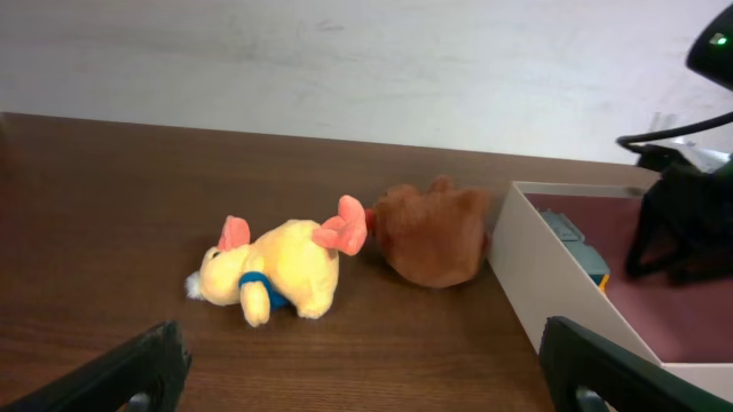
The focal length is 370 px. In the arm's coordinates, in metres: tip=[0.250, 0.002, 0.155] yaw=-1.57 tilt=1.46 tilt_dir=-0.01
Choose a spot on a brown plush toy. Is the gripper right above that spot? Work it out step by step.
Brown plush toy: at (426, 227)
Where the gripper would land: below the image
Offset right in the image ≈ 0.061 m
Offset up in the image ≈ 0.205 m
Image right, in the arm's axes = (cos(yaw), sin(yaw)) = (cos(-1.57), sin(-1.57)) = (0.001, -1.000)
Image up, in the arm's axes = (-sin(yaw), cos(yaw)) = (1.000, 0.001)
Move = offset right × image right + offset up × image up = 0.061 × (0.001, -1.000) + 0.205 × (1.000, 0.001) = (0.205, -0.061) m
Goal = tip + move = (0.250, 0.002) + (0.205, -0.061) = (0.455, -0.059) m
Length of the move = √(0.205² + (-0.061)²) = 0.214 m
Lined up (within 0.02 m)? 0.214 ≥ 0.02, so no
